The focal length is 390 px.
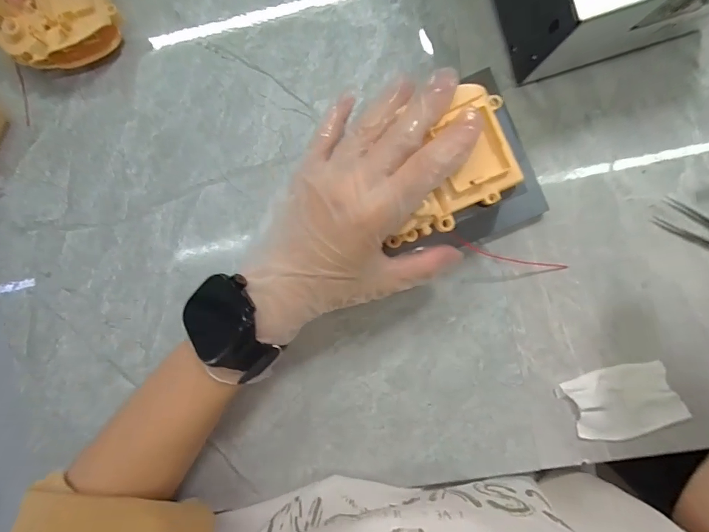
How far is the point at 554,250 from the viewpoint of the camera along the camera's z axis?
11.70 inches

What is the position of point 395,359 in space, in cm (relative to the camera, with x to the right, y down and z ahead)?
(2.9, 7.0, 29.8)

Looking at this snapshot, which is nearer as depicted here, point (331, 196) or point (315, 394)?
point (331, 196)

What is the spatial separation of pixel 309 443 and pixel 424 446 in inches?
3.47

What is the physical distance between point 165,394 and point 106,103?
0.770ft

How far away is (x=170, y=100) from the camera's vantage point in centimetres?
29.0

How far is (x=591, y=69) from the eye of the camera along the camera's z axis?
0.952ft

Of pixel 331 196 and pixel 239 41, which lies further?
pixel 239 41

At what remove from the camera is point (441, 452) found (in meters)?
0.304

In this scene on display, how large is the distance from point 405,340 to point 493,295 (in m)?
0.072

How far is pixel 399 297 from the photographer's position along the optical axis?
294mm

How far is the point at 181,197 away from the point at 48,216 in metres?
0.114

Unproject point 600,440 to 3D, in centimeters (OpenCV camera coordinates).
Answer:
(17.3, 12.5, 30.0)

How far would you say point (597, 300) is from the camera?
11.72 inches

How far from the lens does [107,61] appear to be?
28.9cm

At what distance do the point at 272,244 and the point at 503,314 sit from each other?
7.03 inches

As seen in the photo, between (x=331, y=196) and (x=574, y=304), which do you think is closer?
(x=331, y=196)

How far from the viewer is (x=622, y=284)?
11.78 inches

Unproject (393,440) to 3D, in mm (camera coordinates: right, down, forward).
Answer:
(28, 133, 303)

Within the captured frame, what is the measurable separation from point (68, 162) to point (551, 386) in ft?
1.356

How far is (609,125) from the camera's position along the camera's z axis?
291mm
